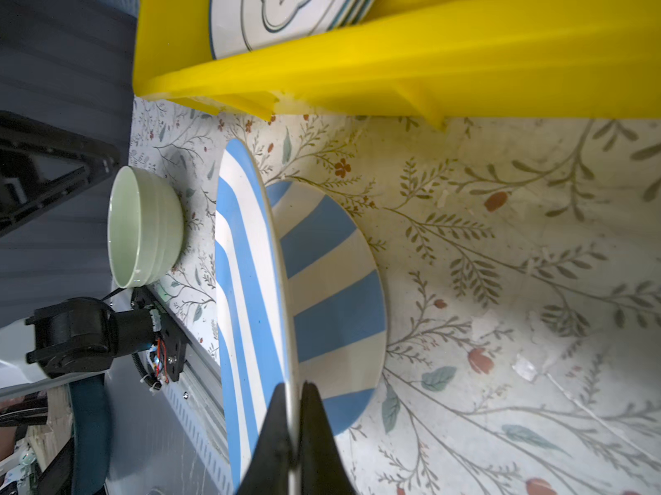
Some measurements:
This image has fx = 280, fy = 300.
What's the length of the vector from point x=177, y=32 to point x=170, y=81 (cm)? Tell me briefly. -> Roughly 10.7 cm.
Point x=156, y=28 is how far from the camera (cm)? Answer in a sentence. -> I'd say 23.1 cm.
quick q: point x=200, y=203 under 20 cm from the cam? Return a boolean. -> false
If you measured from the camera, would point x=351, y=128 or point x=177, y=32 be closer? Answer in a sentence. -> The nearer one is point x=351, y=128.
